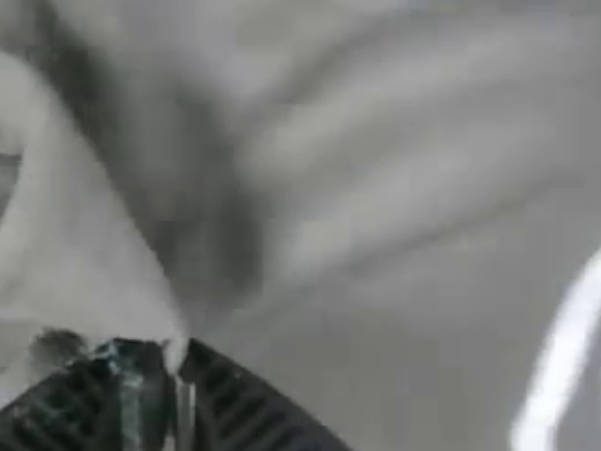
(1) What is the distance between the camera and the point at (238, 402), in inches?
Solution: Roughly 4.5 inches from the viewpoint.
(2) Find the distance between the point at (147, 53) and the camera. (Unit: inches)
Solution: Close to 5.5 inches.
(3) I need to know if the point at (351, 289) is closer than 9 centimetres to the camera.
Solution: nope
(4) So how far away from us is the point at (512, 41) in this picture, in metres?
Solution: About 0.147 metres from the camera.
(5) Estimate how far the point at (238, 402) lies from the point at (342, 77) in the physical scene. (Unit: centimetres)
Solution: Close to 6.1 centimetres.
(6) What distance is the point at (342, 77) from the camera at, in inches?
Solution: The point at (342, 77) sits about 5.7 inches away.
